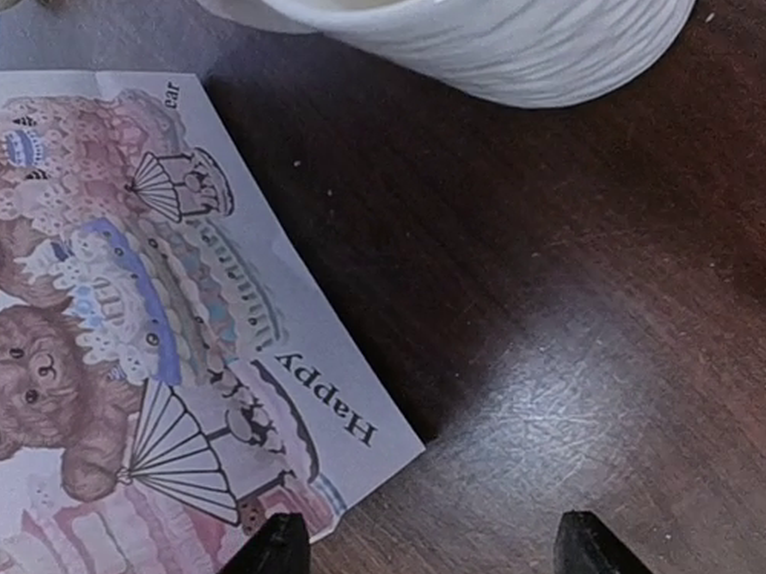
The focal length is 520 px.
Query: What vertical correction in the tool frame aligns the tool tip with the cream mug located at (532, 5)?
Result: The gripper should go 95 mm up.
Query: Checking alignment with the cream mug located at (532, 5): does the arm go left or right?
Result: Right, I think.
